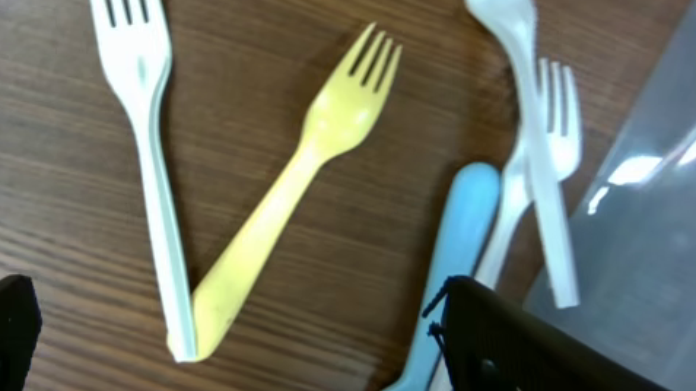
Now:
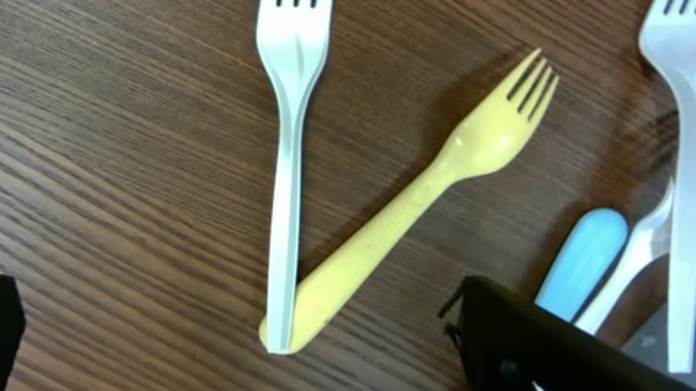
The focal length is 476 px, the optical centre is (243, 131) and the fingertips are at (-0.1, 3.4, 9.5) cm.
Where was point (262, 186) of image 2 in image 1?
[139, 200]
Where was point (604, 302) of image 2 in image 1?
[496, 252]
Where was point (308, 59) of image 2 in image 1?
[150, 71]
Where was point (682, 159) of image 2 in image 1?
[525, 104]
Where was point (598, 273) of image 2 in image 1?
[484, 225]
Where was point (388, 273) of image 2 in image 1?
[284, 263]
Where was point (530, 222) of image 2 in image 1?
[410, 189]
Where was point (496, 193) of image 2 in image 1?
[371, 167]
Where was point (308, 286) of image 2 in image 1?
[203, 291]
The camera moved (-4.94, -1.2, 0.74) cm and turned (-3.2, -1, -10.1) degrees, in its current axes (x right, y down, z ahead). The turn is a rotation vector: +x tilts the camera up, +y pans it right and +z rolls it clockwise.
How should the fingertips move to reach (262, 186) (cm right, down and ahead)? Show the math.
In image 1: (139, 200)
Lens distortion: small
Without the rotation = (139, 200) rotated by (3.2, 1, 10.1) degrees = (140, 155)
Disparity in x = 140 − 262 = -122 px
Pixels from centre = 140 − 243 = -103 px
Depth = (focal length × move right − pixels from centre × move ahead) / disparity = (476 × (-4.94) − (-103) × 0.74) / (-122) = (-2351.44 − (-76.22)) / (-122) = -2275.22 / (-122) = 18.6 cm
Right of the camera = (x − centre x) × depth / focal length = (262 − 243) × 18.6 / 476 = 0.7 cm
Down from the camera = (y − centre y) × depth / focal length = (186 − 131) × 18.6 / 476 = 2.1 cm
From the fingertips = (right, down, depth) − fingertips = (0.7, 2.1, 18.6) − (-0.1, 3.4, 9.5) = (0.8, -1.3, 9.1) cm
Between the fingers? no
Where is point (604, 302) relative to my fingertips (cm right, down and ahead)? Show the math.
In image 1: (496, 252)
Lens distortion: small
Without the rotation = (496, 252) rotated by (3.2, 1, 10.1) degrees = (480, 268)
Disparity in x = 480 − 604 = -124 px
Pixels from centre = 480 − 243 = 237 px
Depth = (focal length × move right − pixels from centre × move ahead) / disparity = (476 × (-4.94) − 237 × 0.74) / (-124) = (-2351.44 − 175.38) / (-124) = -2526.82 / (-124) = 20.4 cm
Right of the camera ≈ 15.8 cm
Down from the camera ≈ 7.4 cm
From the fingertips = (right, down, depth) − fingertips = (15.8, 7.4, 20.4) − (-0.1, 3.4, 9.5) = (15.9, 4.0, 10.9) cm
Between the fingers? no
